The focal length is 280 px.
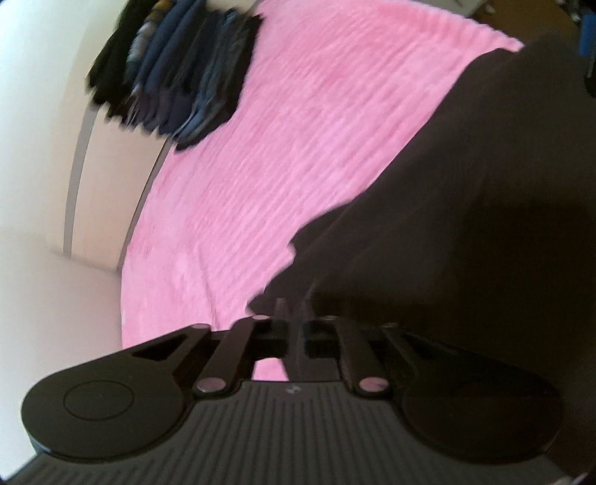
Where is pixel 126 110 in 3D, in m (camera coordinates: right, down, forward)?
(-0.355, -0.284, 0.438)

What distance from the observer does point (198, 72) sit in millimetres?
461

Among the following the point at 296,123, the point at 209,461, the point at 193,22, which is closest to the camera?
the point at 209,461

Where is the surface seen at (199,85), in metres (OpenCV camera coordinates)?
(-0.197, -0.325, 0.461)

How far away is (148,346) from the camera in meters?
0.078

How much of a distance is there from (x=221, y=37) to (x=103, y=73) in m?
0.272

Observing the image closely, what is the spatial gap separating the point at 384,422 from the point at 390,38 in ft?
1.055

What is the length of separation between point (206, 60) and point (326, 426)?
2.082 ft

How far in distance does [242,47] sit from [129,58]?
9.65 inches

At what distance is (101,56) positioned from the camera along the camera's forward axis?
344mm

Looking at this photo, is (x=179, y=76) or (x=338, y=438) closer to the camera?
(x=338, y=438)

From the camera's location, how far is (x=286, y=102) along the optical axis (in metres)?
0.330

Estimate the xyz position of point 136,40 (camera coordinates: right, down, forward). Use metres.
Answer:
(-0.341, -0.439, 0.383)

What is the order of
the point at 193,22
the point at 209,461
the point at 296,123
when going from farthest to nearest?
the point at 193,22 > the point at 296,123 > the point at 209,461

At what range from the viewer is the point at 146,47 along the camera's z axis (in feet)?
1.306

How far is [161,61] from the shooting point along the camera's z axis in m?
0.417

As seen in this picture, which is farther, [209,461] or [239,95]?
[239,95]

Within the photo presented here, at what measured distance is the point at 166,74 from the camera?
0.427m

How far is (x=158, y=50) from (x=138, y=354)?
61.0cm

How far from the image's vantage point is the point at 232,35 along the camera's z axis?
0.483 meters

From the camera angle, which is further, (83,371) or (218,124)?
(218,124)

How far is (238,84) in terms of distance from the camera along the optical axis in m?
0.460

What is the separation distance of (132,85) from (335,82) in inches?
16.09
